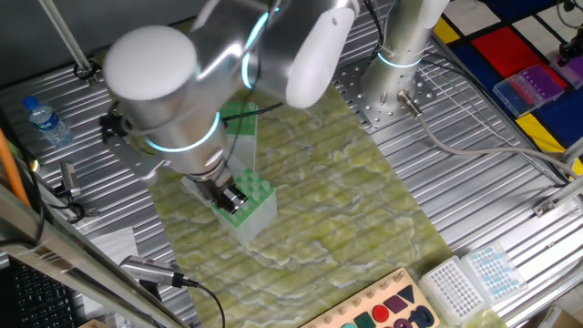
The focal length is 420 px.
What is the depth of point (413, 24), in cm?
95.5
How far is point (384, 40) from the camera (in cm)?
104.1
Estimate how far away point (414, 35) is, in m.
0.981
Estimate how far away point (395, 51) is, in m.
1.038
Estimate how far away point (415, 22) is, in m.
0.948
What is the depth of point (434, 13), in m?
0.919
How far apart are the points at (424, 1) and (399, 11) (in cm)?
8.5
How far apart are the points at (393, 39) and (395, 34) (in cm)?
1.8
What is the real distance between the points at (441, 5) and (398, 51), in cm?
15.1
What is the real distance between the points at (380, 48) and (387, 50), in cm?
2.8
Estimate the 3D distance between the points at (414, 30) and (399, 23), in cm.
4.0
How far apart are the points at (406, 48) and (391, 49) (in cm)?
3.9
